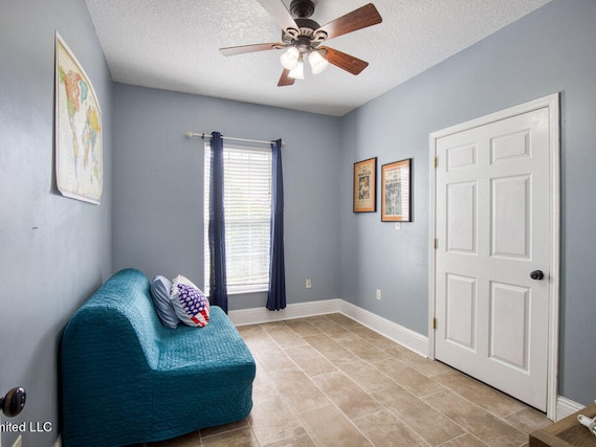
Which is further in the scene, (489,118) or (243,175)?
(243,175)

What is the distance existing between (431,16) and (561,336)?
2.38m

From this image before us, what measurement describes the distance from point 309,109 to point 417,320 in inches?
115

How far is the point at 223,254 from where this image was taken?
360 centimetres

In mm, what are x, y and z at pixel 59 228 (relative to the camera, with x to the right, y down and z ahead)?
(-1225, 27, 1517)

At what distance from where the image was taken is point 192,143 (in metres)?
3.56

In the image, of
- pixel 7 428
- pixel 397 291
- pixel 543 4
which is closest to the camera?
pixel 7 428

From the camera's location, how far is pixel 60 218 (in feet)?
5.04

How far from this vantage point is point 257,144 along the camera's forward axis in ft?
12.7

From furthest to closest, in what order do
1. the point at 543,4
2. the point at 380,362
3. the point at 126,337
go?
the point at 380,362 > the point at 543,4 > the point at 126,337

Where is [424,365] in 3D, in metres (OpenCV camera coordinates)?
(1.16, 1.30, 2.79)

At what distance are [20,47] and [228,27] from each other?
157 centimetres

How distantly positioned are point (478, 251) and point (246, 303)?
263 cm

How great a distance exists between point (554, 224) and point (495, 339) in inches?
39.1

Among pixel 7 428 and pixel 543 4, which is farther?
pixel 543 4

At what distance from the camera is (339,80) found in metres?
3.20

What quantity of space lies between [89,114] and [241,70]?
4.93 feet

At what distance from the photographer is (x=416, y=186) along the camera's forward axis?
3155 mm

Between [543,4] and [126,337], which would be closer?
[126,337]

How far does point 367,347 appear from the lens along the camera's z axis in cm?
319

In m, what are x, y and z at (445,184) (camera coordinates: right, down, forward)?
(1.36, -0.36, 2.82)

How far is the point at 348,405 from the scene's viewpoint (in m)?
2.17

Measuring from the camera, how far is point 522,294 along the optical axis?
7.35ft
